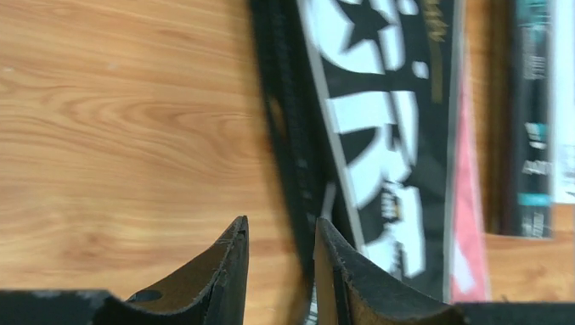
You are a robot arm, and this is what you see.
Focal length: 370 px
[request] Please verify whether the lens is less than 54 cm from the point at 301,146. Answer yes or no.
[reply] Yes.
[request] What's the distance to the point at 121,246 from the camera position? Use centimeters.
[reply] Its depth is about 26.9 cm.
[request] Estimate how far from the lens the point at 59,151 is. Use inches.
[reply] Its depth is about 10.1 in.
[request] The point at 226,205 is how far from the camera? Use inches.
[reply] Its depth is about 12.2 in.
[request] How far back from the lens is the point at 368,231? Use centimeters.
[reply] That's 28.2 cm.
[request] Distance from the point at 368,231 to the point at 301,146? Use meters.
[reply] My estimate is 0.088 m.
